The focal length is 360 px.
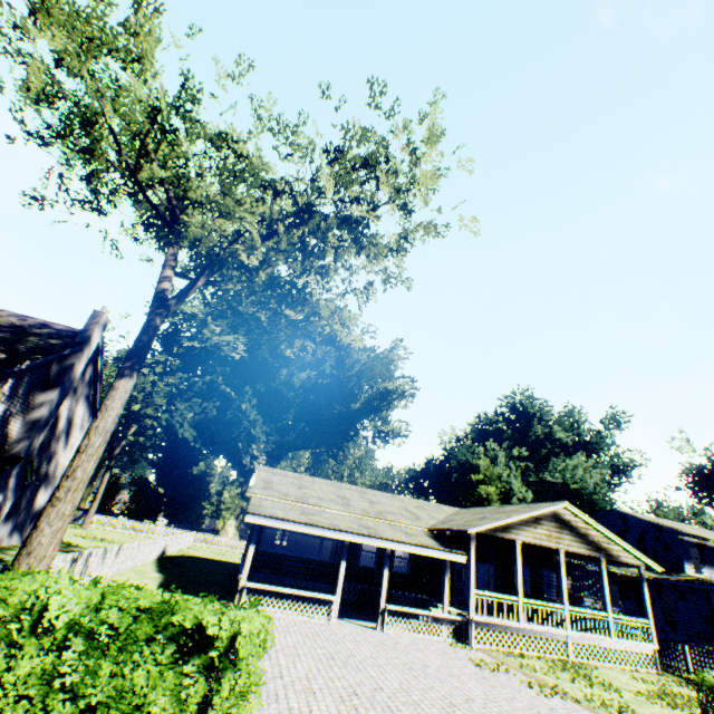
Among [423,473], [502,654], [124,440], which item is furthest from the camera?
[423,473]

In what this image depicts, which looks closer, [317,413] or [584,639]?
[584,639]

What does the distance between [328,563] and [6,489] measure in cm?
1542

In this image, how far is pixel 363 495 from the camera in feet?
79.0

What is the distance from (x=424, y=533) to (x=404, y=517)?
1.98 metres

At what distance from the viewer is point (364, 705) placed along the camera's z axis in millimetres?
7688

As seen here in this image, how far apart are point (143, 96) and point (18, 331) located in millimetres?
14304

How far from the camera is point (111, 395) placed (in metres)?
9.86

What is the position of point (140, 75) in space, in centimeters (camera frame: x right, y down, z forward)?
(-758, -984, 1247)

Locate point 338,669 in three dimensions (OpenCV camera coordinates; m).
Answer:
(-0.49, 8.35, 9.52)

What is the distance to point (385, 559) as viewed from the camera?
637 inches

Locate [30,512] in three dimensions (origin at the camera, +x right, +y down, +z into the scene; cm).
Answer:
(-1795, 856, 1964)

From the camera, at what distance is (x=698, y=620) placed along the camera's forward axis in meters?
26.8

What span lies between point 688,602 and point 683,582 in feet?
19.3

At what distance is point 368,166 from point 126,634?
15540mm

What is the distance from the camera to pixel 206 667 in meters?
5.26

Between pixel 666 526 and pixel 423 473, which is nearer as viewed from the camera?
pixel 666 526

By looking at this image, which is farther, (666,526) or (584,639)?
(666,526)

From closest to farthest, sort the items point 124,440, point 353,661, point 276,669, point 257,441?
point 276,669, point 353,661, point 124,440, point 257,441

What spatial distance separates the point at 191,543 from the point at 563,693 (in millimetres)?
37322

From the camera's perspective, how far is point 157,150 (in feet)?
44.9

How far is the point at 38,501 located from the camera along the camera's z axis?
20078mm

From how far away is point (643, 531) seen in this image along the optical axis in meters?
32.0
